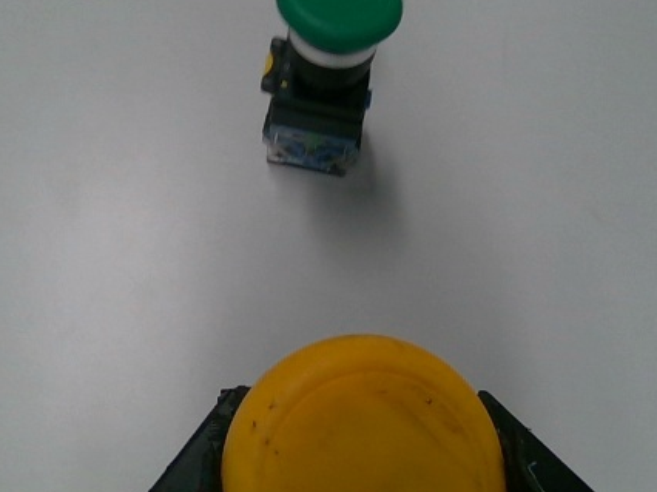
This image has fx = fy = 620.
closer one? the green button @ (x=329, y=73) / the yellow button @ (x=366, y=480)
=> Going with the yellow button.
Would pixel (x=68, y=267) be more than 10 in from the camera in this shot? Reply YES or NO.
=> NO.
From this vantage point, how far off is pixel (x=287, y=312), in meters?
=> About 0.212 m from the camera.
